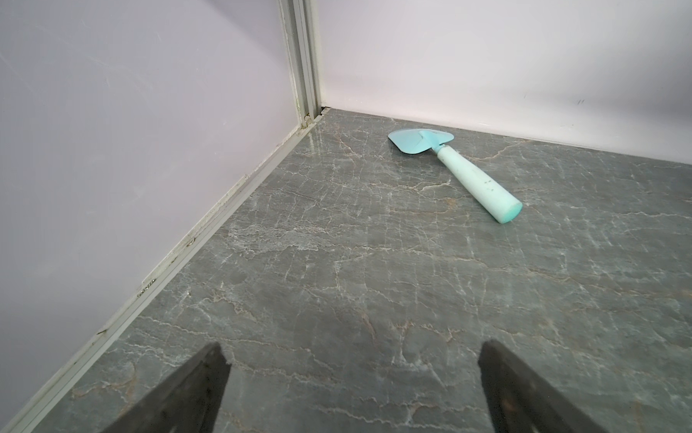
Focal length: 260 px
Q1. Report the depth value at the pale teal plastic hand trowel at (454, 170).
A1. approx. 11.4 inches

Q2. For my depth test, please say which of pixel (271, 340) and pixel (499, 176) is the farther object.
A2. pixel (499, 176)

Q3. From this vantage point, how far off is pixel (497, 43)?
A3. approx. 13.1 inches

